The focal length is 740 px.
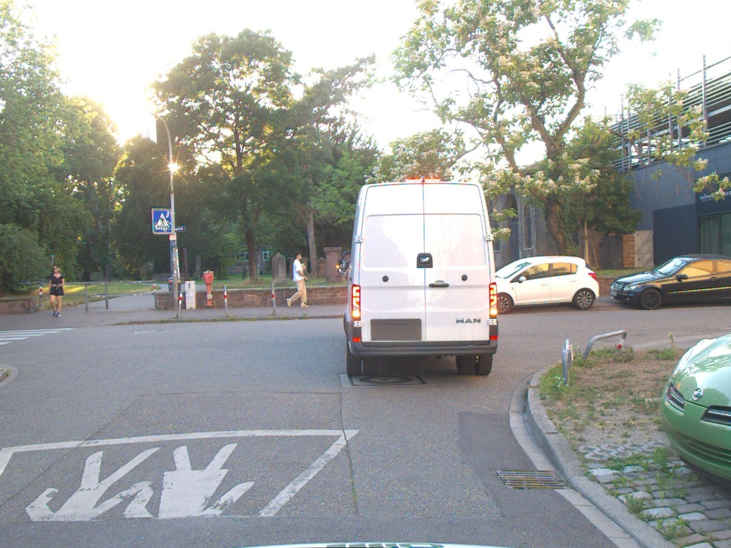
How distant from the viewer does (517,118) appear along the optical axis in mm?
23368

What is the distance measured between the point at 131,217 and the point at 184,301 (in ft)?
137

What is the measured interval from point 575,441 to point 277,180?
34.9 metres

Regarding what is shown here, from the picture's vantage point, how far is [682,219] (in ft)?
118

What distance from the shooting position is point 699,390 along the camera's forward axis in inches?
195

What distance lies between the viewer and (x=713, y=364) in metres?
5.09

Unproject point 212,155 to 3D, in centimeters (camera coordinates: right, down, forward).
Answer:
(-1055, -782, 5059)

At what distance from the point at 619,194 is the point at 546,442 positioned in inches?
1184

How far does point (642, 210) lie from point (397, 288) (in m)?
33.9

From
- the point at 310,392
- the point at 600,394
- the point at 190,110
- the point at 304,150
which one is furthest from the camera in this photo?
the point at 304,150

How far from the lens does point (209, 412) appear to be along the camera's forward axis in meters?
7.90

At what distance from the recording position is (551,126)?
28.8 m

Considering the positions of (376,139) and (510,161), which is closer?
(510,161)

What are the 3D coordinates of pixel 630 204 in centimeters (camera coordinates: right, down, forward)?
(1238, -309, 3488)

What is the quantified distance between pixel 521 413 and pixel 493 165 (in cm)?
1611

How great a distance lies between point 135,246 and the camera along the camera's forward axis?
66.0m

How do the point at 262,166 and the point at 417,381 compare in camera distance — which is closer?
the point at 417,381

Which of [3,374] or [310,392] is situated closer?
[310,392]

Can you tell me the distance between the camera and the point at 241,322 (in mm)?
21065

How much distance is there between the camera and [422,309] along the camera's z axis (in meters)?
9.38

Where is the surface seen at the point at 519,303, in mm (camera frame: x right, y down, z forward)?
(4575, 842, 22089)

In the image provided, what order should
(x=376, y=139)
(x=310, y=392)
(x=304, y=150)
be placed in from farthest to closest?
(x=376, y=139), (x=304, y=150), (x=310, y=392)

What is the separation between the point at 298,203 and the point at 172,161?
8.73 meters
